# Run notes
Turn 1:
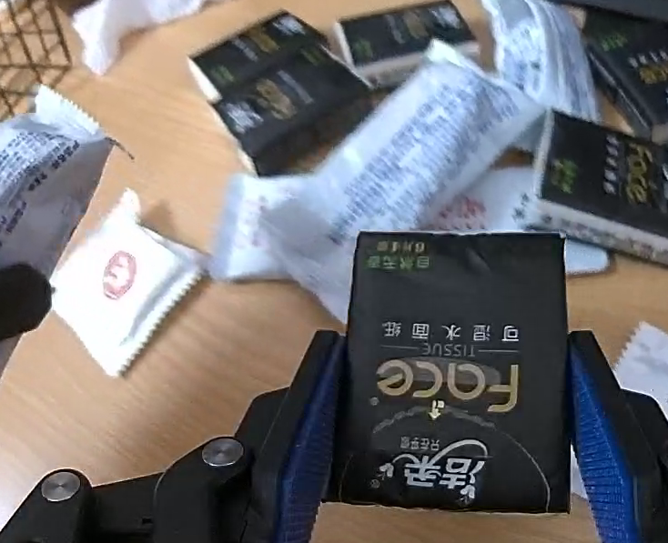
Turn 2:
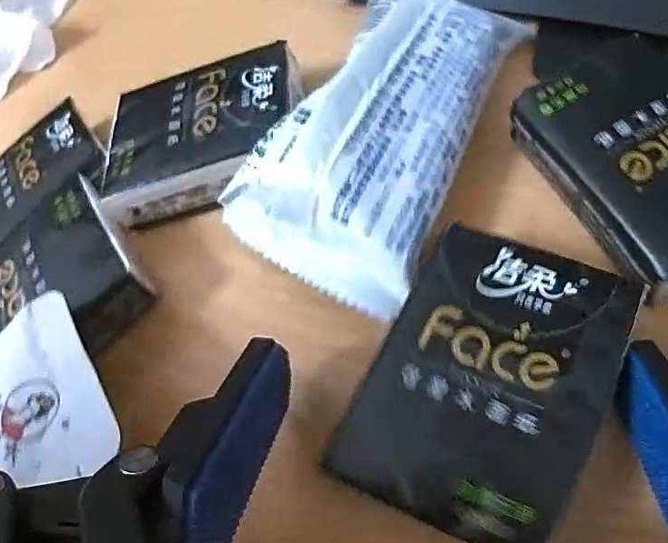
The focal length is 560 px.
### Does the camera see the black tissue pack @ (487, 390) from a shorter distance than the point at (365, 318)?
Yes

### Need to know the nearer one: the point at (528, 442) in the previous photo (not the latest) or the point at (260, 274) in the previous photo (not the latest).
Looking at the point at (528, 442) in the previous photo (not the latest) and the point at (260, 274) in the previous photo (not the latest), the camera sits closer to the point at (528, 442) in the previous photo (not the latest).

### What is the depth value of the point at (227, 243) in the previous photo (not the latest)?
The point at (227, 243) in the previous photo (not the latest) appears at a camera distance of 22.3cm.

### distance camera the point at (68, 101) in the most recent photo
The estimated depth of the point at (68, 101) in the most recent photo from the camera is 18.9cm.

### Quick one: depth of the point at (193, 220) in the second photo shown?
The scene depth at the point at (193, 220) in the second photo shown is 17.1cm.

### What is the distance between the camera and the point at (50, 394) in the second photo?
As far as I can tell, the point at (50, 394) in the second photo is 11.7cm from the camera.

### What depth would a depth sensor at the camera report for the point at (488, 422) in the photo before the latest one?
The camera is separated from the point at (488, 422) in the photo before the latest one by 10.4cm.

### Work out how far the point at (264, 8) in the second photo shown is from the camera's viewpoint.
The camera sees the point at (264, 8) in the second photo shown at a depth of 21.8cm.

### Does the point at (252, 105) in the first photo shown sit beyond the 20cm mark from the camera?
Yes

